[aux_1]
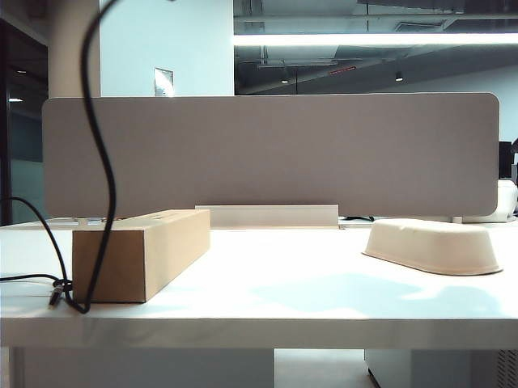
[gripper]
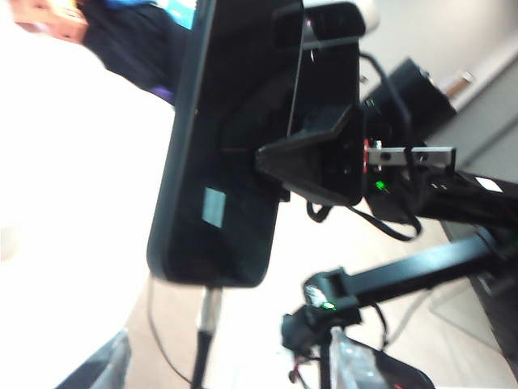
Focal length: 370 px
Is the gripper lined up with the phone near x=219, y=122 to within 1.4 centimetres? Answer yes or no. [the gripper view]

no

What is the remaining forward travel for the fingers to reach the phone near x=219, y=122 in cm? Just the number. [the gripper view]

8.8

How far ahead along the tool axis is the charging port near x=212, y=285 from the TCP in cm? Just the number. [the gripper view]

5.8

